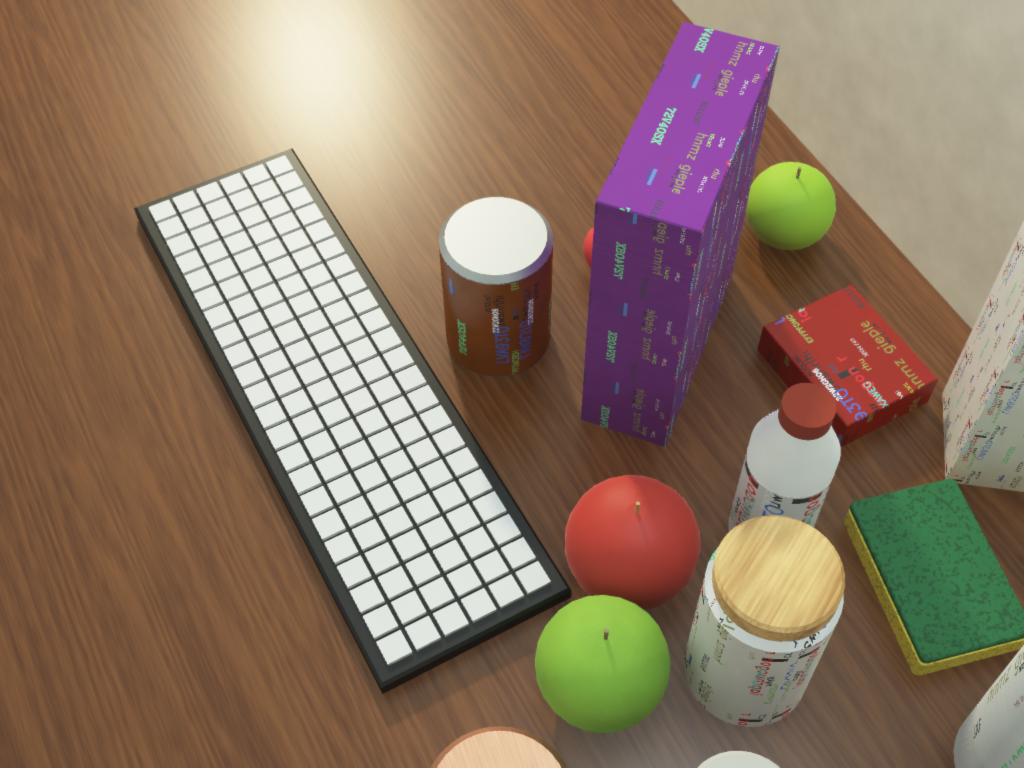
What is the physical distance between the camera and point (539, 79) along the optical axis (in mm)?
1079

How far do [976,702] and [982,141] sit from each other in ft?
2.39

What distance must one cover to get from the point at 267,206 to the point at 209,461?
215 mm

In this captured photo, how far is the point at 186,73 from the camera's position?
108.6cm

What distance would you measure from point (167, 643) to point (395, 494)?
0.17m

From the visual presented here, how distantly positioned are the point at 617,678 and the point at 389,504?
19.9cm

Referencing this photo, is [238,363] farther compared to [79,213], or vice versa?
[79,213]

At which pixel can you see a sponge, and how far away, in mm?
[936,576], 790 mm

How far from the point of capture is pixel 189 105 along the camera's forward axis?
3.491 ft

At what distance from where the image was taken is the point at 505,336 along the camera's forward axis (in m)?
0.86

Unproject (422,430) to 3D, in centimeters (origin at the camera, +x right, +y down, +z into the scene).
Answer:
(-5.9, 3.1, 86.3)

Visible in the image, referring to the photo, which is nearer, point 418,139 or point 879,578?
point 879,578

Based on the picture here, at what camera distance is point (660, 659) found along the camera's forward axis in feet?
2.38

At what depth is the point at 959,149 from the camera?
1358 millimetres

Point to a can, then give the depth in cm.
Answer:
(497,285), 82.0 cm

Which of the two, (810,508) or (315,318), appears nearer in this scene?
(810,508)

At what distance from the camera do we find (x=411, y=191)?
100.8 cm

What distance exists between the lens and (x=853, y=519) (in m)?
0.82

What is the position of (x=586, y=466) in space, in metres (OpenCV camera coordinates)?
(0.050, 0.055, 0.866)
